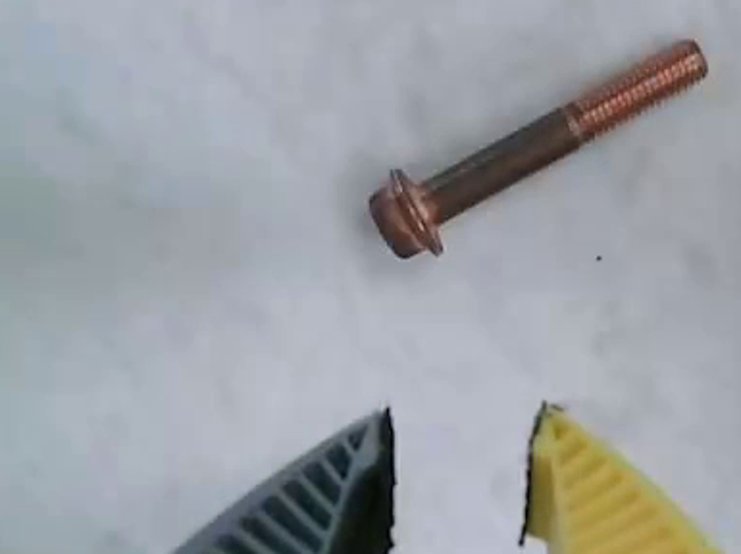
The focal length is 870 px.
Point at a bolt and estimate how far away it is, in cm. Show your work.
Position in the image: (532, 149)
Edges: (378, 229), (692, 86)
Span in pixels = √((692 − 378)² + (229 − 86)²) = 345 px
Real span ≈ 7.5 cm
Depth = focal length × real span ÷ span in pixels = 870 × 7.5 ÷ 345 = 18.9 cm
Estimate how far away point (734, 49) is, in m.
0.185
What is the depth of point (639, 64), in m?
0.183
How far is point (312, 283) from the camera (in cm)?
20.5
